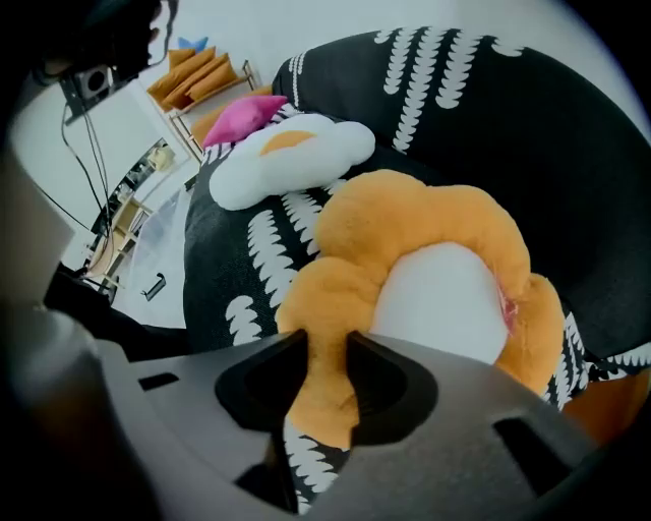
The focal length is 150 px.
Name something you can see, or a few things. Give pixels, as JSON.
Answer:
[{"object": "sofa", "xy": [570, 153]}, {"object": "orange flower pillow", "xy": [427, 234]}]

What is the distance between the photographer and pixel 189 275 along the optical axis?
0.721 ft

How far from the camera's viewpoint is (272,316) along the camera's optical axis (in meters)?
0.163

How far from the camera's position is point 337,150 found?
20.7 centimetres

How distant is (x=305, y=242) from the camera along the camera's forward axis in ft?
0.644

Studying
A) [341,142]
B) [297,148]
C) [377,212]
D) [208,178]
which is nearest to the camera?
[377,212]

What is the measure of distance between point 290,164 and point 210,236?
0.199 metres

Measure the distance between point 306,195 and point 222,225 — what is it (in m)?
0.169

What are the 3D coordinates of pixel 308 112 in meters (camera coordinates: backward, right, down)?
(-0.492, -0.077, -0.585)

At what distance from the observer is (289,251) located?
7.69 inches

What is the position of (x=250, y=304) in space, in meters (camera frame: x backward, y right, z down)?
(-0.174, -0.096, 0.062)

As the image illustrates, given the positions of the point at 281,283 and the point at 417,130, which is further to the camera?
the point at 417,130

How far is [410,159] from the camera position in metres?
0.264

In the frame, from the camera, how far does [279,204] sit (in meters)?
0.241

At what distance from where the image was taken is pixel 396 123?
256 millimetres

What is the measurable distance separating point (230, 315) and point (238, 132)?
61.8 cm

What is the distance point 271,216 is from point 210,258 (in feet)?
0.423
